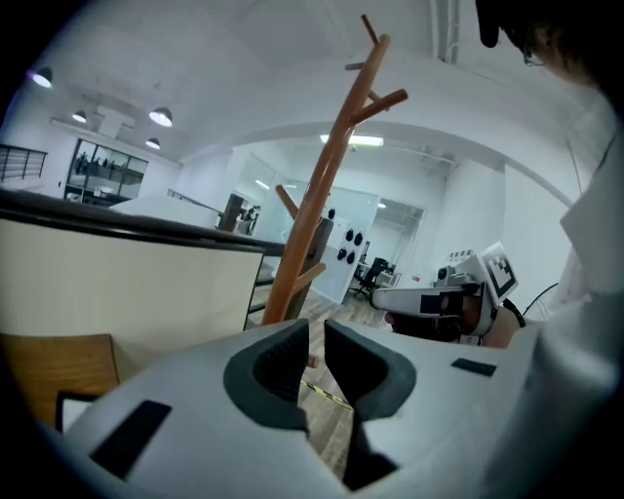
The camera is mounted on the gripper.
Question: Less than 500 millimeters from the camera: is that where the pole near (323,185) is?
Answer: yes

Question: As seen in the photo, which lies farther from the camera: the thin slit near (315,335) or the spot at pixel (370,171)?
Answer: The spot at pixel (370,171).

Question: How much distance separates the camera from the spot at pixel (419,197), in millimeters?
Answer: It's roughly 2393 millimeters from the lens.

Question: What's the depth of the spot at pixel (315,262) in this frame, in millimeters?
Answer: The spot at pixel (315,262) sits about 1189 millimeters away.

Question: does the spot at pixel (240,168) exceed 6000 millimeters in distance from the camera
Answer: no

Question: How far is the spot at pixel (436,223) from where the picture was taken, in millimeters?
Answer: The camera is 2231 millimeters from the spot at pixel (436,223).

